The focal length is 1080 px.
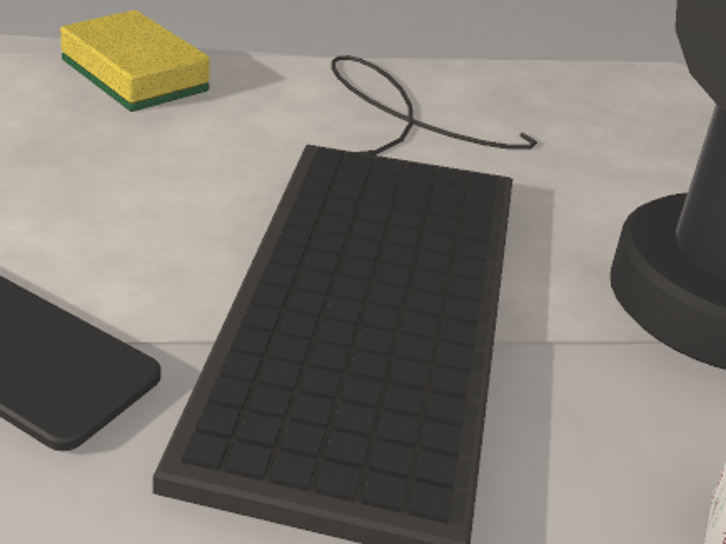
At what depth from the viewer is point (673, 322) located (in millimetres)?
563

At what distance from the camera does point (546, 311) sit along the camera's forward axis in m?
0.589

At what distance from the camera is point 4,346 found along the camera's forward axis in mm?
503

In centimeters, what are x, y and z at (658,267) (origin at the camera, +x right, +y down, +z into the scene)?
(14.8, -0.2, 57.0)

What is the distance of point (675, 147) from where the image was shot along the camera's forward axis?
76.0cm

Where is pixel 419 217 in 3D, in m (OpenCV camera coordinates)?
(0.031, -0.031, 0.621)

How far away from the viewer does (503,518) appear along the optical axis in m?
0.468

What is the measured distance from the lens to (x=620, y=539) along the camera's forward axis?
466 millimetres

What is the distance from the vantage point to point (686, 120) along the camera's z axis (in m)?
0.796

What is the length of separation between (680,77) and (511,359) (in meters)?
0.394

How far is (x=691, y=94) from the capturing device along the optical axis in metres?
0.834

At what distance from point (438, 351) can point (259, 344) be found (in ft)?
0.282

